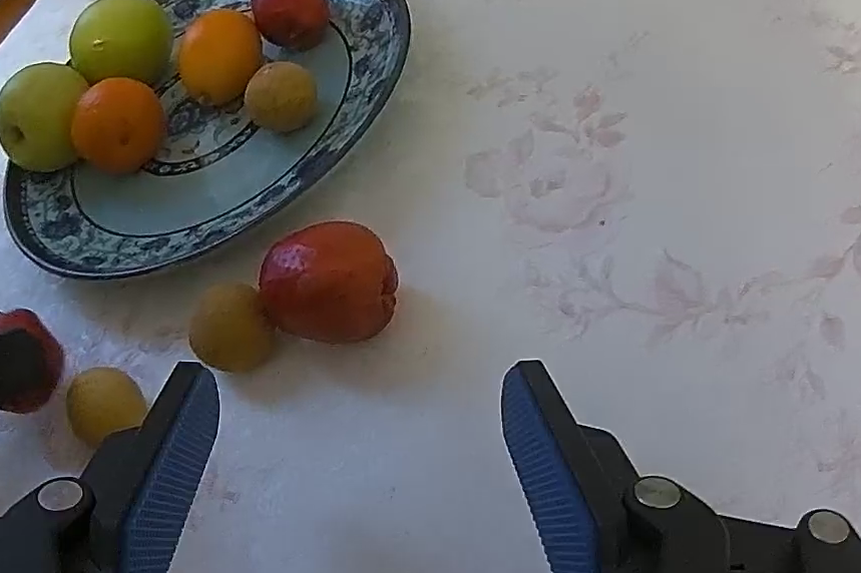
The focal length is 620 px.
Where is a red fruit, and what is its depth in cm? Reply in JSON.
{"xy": [331, 281], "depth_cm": 14.4}
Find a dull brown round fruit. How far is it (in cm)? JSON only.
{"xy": [231, 336], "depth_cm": 15.4}
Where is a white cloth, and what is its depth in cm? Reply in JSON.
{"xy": [743, 154], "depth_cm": 15.7}
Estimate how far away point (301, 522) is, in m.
0.136
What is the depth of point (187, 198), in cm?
20.6
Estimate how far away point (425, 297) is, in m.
0.163
